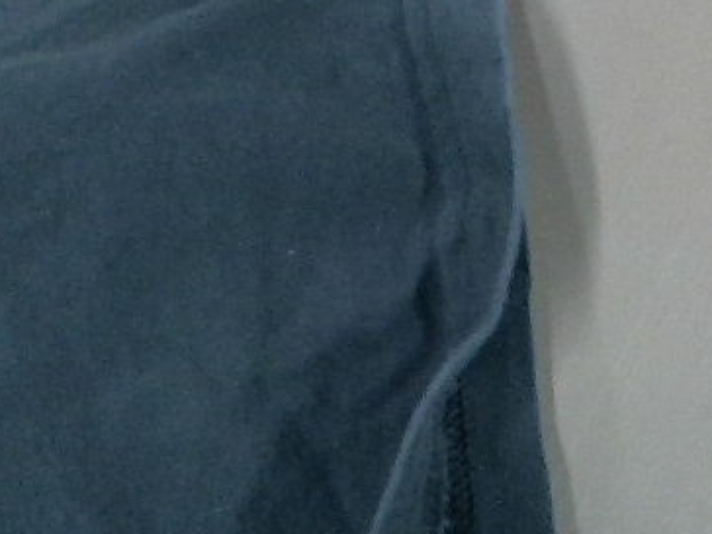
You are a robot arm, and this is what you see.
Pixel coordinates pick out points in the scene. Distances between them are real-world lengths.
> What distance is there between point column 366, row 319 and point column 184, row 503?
Approximately 4.9 centimetres.
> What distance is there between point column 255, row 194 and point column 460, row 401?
Approximately 6.0 centimetres.
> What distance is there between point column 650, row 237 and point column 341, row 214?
Approximately 7.0 centimetres.
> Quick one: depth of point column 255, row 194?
18.9 centimetres or so.
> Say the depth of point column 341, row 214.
The camera is 18.8 centimetres from point column 341, row 214.
